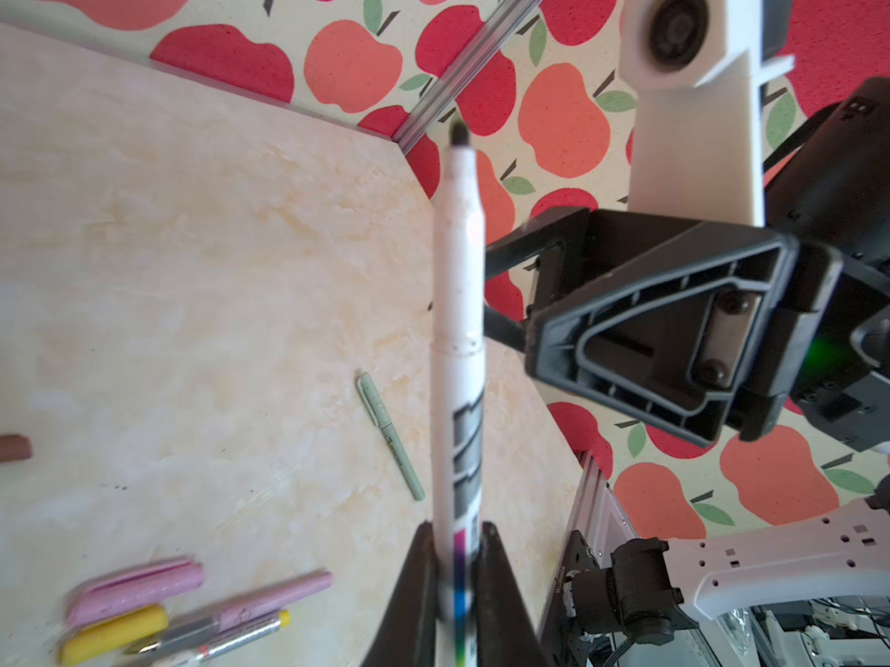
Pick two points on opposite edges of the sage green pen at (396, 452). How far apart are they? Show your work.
True span ≈ 13.6 cm
Opposite edges: (360, 376), (420, 500)
Span in pixels = √((420 − 360)² + (500 − 376)²) = 138 px
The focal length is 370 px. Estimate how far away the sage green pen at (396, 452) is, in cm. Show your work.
Depth = focal length × true span / span in pixels = 370 × 13.6 / 138 = 36.5 cm
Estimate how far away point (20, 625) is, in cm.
18.0
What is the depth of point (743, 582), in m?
0.367
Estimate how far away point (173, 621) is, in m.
0.219
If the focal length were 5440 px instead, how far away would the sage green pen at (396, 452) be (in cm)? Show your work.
Depth = focal length × true span / span in pixels = 5440 × 13.6 / 138 = 536.1 cm
